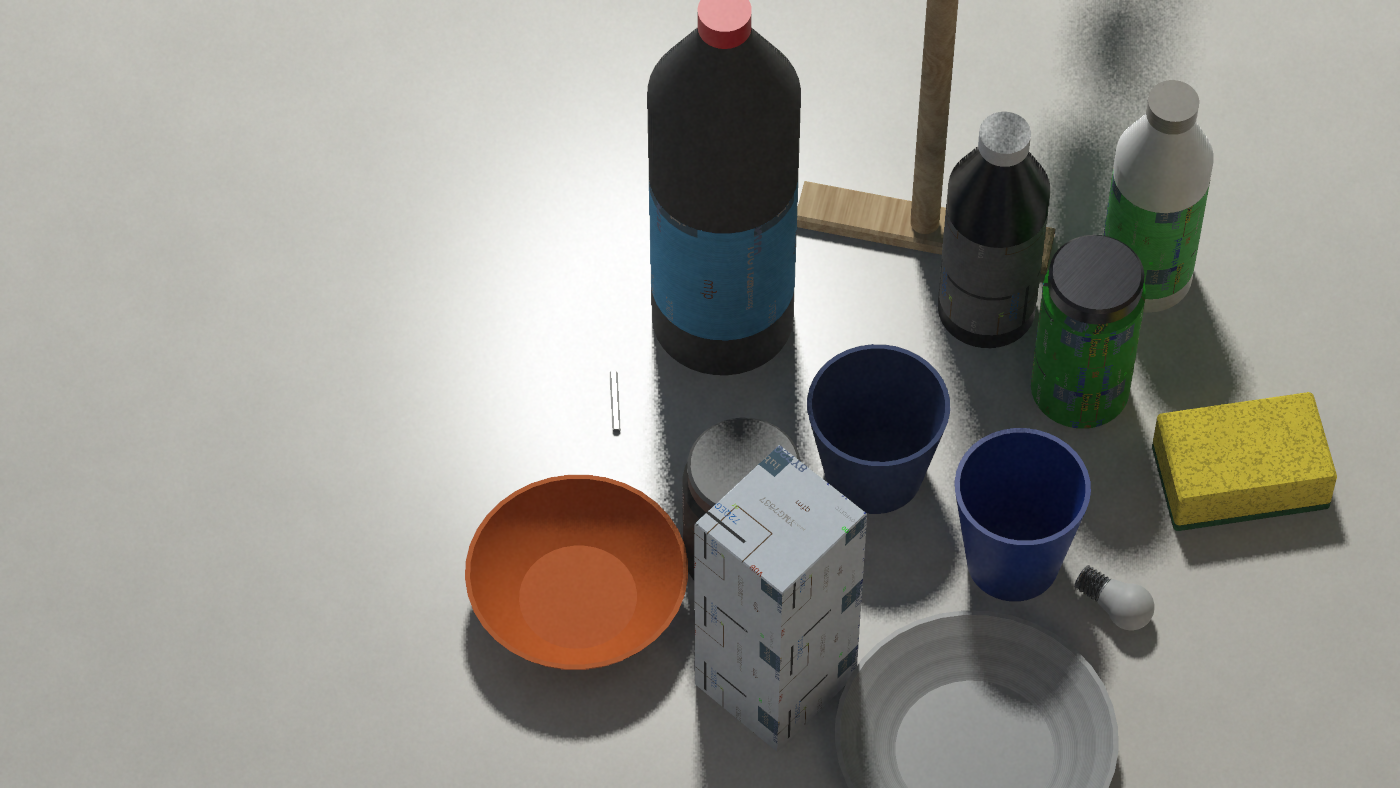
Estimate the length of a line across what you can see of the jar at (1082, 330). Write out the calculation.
True span ≈ 5.9 cm
Edges: (1038, 324), (1138, 338)
Apparent span = √((1138 − 1038)² + (338 − 324)²) = 101 px
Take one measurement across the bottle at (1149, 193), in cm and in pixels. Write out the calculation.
True span ≈ 5.7 cm
Edges: (1110, 187), (1205, 203)
Apparent span = √((1205 − 1110)² + (203 − 187)²) = 96 px
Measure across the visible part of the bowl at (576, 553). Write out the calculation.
True span ≈ 12.0 cm
Edges: (576, 475), (576, 669)
Apparent span = 669 − 475 = 194 px
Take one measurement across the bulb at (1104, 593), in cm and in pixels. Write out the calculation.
True span ≈ 4.9 cm
Edges: (1077, 580), (1151, 617)
Apparent span = √((1151 − 1077)² + (617 − 580)²) = 83 px
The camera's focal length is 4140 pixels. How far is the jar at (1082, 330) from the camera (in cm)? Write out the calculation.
Depth = focal length × true span / apparent span = 4140 × 5.9 / 101 = 241.8 cm
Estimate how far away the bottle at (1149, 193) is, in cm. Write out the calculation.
Depth = focal length × true span / apparent span = 4140 × 5.7 / 96 = 245.8 cm
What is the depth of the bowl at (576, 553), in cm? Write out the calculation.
Depth = focal length × true span / apparent span = 4140 × 12.0 / 194 = 256.1 cm
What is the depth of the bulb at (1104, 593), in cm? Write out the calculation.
Depth = focal length × true span / apparent span = 4140 × 4.9 / 83 = 244.4 cm
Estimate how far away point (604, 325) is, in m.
2.553
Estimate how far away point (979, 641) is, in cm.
241.9
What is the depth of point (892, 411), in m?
2.491
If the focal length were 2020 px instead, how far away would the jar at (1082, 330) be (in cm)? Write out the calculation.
Depth = focal length × true span / apparent span = 2020 × 5.9 / 101 = 118.0 cm
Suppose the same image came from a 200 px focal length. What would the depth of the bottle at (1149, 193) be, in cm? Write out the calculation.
Depth = focal length × true span / apparent span = 200 × 5.7 / 96 = 11.9 cm
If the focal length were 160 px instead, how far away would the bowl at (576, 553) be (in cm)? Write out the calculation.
Depth = focal length × true span / apparent span = 160 × 12.0 / 194 = 9.9 cm
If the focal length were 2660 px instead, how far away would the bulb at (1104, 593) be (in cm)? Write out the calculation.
Depth = focal length × true span / apparent span = 2660 × 4.9 / 83 = 157.0 cm
